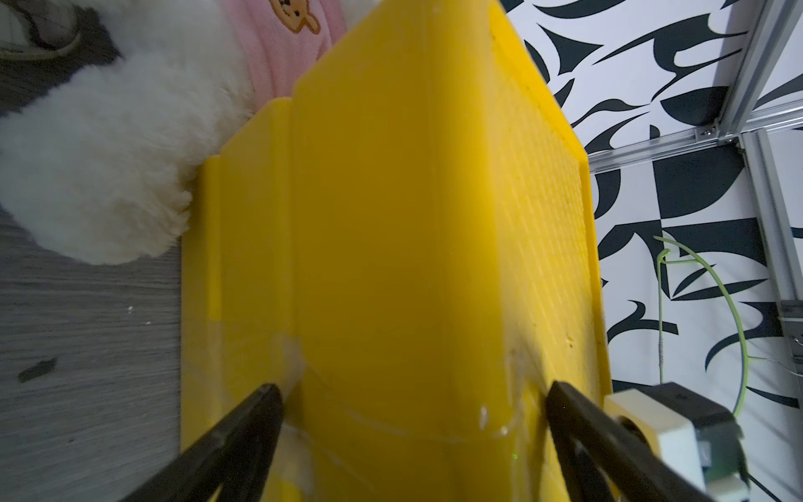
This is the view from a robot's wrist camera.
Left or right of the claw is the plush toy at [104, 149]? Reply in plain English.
I'd say left.

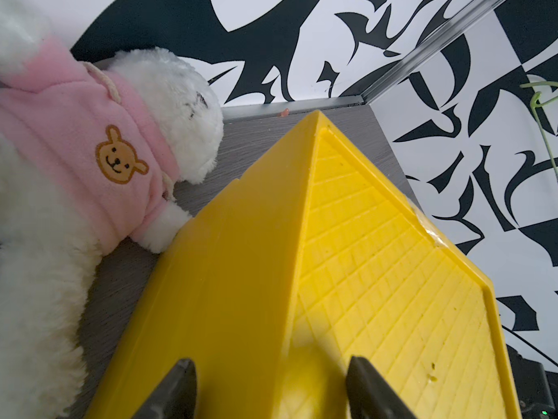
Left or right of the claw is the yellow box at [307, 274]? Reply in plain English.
I'd say right.

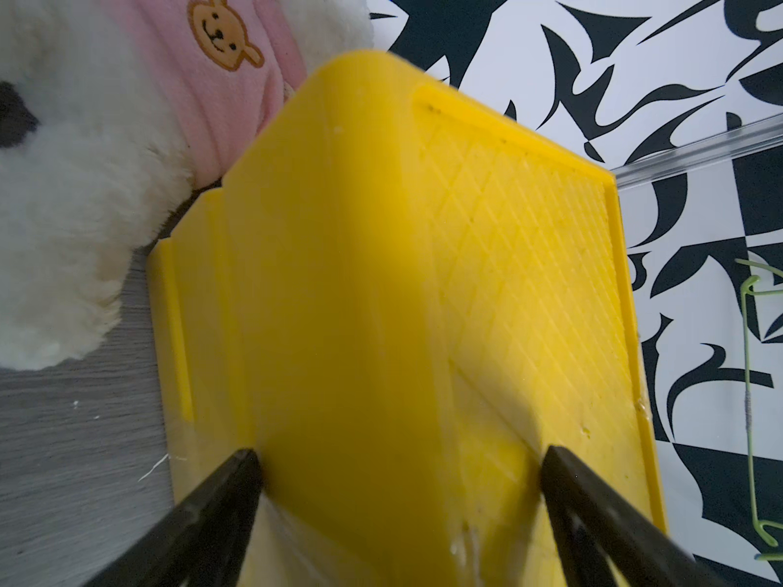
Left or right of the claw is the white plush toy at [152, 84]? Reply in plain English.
I'd say left.

